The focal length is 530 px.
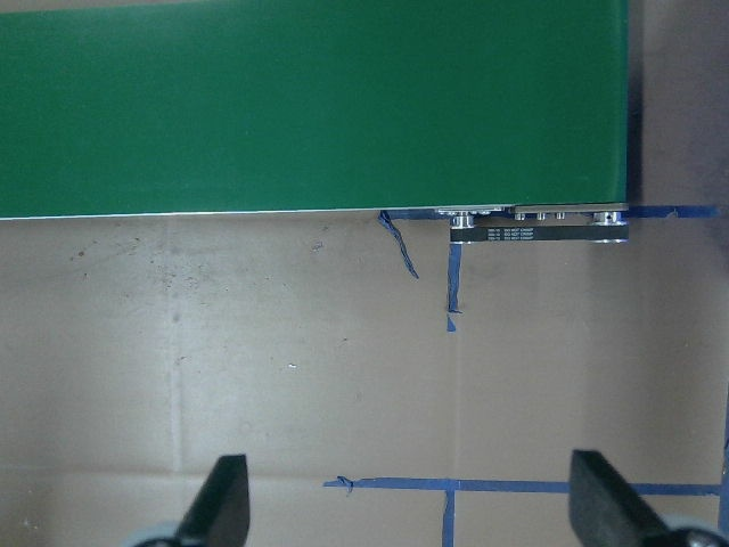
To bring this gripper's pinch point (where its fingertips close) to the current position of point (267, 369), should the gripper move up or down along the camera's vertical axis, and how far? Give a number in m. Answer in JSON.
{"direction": "down", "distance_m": 0.028}

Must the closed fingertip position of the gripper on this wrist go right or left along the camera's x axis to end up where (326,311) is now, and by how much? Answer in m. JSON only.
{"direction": "left", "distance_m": 0.047}

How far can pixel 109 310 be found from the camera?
474 millimetres

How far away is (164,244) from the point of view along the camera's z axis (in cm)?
46.6

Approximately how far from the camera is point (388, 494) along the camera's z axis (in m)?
0.47

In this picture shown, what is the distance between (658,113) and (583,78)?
0.11m

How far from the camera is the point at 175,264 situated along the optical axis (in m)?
0.47

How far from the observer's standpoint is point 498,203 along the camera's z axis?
375 mm

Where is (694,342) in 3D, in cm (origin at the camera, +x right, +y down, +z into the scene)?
(27.6, 5.8, 44.6)

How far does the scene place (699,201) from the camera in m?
0.44

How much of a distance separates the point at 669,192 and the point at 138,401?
1.621 ft

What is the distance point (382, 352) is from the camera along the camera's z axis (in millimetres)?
463

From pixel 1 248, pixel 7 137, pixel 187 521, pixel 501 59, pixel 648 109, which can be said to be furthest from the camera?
pixel 1 248

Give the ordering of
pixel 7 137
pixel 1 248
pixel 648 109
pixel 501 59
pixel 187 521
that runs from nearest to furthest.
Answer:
pixel 187 521
pixel 501 59
pixel 7 137
pixel 648 109
pixel 1 248

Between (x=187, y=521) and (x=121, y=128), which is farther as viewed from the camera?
(x=121, y=128)

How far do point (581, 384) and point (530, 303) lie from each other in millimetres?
83

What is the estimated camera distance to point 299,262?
46.0 centimetres

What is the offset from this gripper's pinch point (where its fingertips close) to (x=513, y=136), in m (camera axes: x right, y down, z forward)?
(0.091, -0.154, 0.213)

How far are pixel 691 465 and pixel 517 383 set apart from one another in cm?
16.6

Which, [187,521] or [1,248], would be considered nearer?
[187,521]

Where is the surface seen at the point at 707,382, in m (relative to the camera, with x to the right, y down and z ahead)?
(0.290, 0.092, 0.448)

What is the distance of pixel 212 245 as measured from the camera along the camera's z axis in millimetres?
463

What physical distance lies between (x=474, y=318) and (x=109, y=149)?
0.32 meters

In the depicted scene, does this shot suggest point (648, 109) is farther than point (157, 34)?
Yes

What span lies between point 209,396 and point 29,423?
0.17 metres

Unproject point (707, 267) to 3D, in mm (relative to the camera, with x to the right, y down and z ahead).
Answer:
(284, -5, 440)

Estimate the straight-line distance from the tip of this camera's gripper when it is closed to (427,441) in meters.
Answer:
0.32
